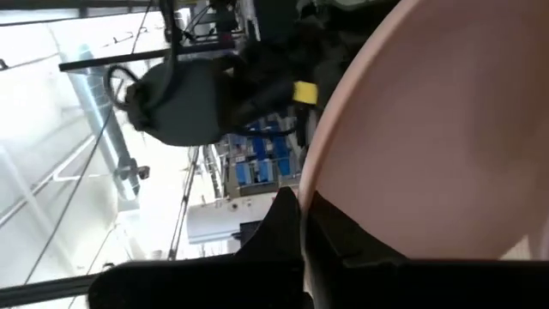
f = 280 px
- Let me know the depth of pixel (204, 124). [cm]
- The camera is 20.9 cm from pixel (204, 124).
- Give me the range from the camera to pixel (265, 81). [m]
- 0.243 m.
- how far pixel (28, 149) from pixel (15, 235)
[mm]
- Roughly 754 mm in a straight line.
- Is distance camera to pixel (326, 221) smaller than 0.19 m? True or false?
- True
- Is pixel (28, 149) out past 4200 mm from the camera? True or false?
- False
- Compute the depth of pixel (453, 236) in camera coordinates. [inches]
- About 6.0 in from the camera.
